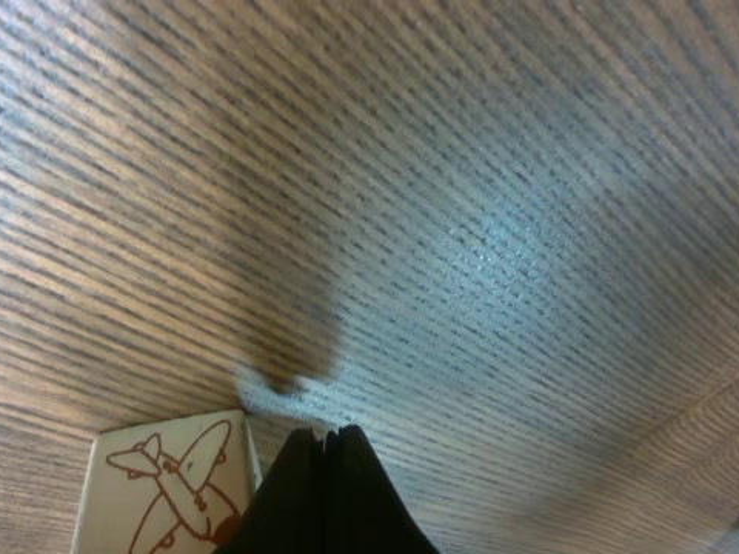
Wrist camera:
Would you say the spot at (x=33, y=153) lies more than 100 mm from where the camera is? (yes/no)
No.
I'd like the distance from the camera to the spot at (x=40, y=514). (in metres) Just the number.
0.10
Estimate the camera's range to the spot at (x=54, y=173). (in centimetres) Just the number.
6
